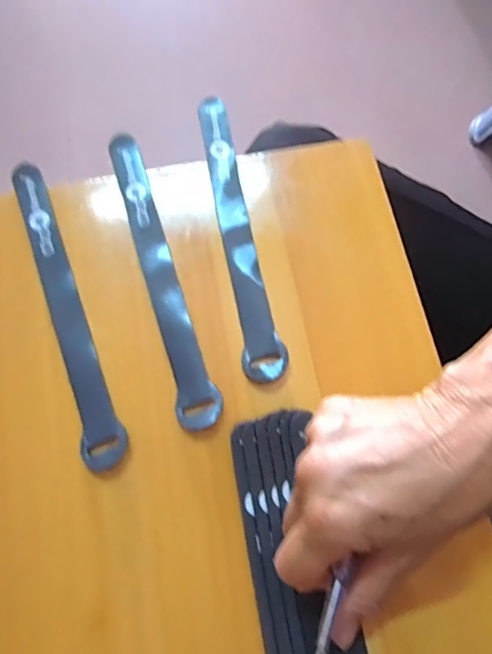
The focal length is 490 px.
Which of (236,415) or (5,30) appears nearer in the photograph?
(236,415)

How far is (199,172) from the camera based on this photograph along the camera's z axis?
33.3 centimetres

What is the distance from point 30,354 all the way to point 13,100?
1151 mm

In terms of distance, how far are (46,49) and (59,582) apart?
1.30m

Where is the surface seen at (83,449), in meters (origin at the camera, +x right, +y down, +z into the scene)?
(-0.091, 0.068, 0.273)

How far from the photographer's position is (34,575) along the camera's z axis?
0.841 feet

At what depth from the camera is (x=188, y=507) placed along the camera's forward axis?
0.884 ft

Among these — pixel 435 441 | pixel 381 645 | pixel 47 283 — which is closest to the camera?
pixel 435 441

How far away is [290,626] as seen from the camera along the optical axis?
247mm

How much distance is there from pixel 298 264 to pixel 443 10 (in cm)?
109.0

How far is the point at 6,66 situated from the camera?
3.827 ft

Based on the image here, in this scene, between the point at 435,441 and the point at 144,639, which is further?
the point at 144,639

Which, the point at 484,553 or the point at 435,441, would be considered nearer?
the point at 435,441

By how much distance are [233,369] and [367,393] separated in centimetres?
8.0

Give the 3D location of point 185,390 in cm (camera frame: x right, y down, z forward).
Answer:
(-3.5, 3.7, 28.2)

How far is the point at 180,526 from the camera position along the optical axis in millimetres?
267

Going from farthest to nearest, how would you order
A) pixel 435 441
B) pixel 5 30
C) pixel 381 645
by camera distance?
pixel 5 30, pixel 381 645, pixel 435 441

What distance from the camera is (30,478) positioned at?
27.1 cm

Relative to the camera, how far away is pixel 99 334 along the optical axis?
0.29 m

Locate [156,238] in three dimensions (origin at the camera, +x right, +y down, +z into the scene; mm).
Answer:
(-57, -57, 311)

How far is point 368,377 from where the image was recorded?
0.29 metres

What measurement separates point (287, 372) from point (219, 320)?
51 mm

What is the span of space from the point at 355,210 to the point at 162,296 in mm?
139
